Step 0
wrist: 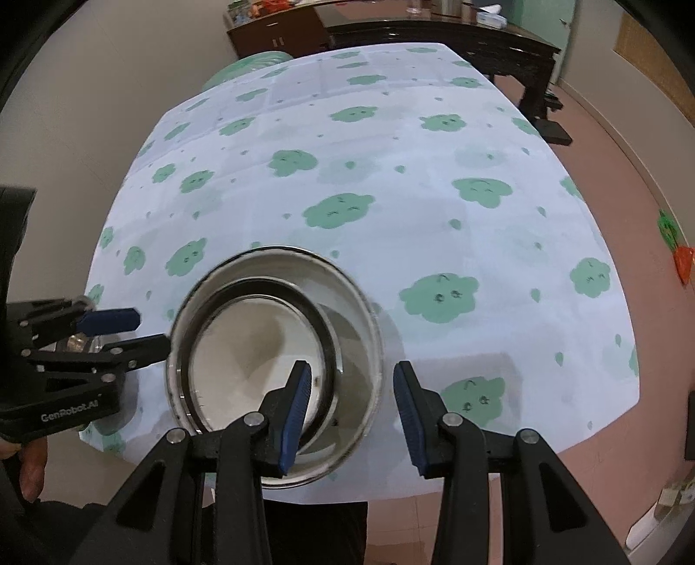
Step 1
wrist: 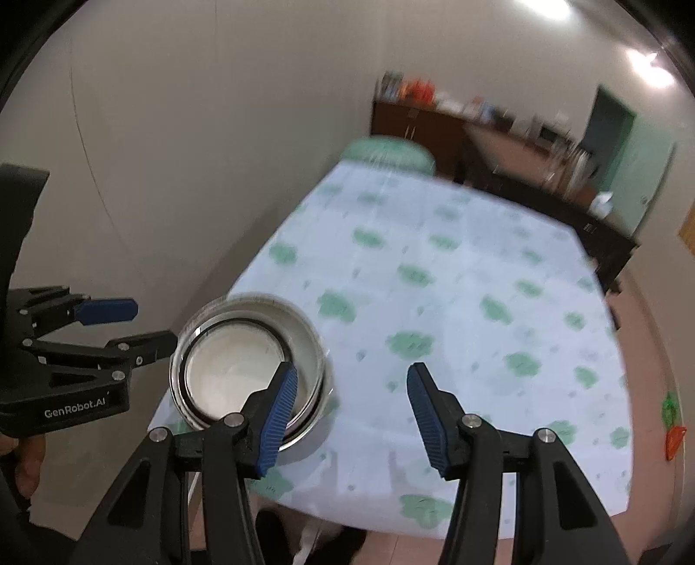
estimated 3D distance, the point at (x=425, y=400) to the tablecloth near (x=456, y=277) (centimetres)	40
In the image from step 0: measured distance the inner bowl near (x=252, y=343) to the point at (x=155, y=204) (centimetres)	32
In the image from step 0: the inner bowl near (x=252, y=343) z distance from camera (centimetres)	19
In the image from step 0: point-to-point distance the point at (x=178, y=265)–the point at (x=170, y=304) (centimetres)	5
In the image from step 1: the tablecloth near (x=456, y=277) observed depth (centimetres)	45
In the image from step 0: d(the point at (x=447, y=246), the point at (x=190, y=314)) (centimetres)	22
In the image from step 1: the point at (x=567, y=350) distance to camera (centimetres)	36
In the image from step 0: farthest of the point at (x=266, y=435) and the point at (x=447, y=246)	point at (x=447, y=246)
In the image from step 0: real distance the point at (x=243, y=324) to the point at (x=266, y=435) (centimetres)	13
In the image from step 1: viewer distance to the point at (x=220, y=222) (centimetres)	67
